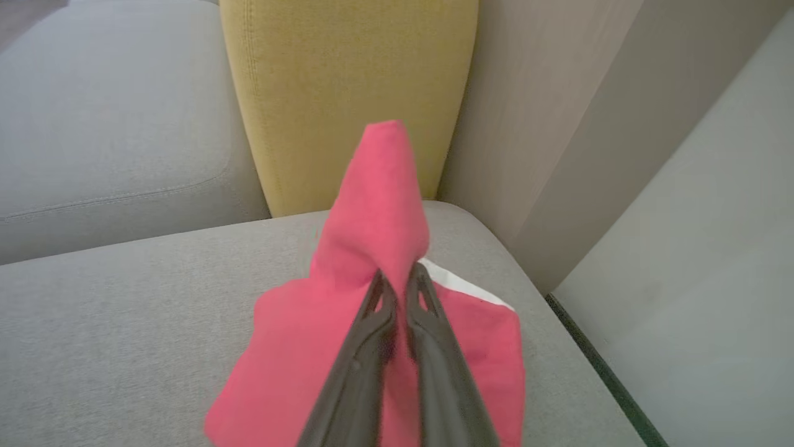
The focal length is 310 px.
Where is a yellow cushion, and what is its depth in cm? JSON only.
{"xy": [345, 64], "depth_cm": 34.3}
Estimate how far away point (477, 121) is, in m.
0.444
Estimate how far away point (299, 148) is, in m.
0.403
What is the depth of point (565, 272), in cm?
59.0
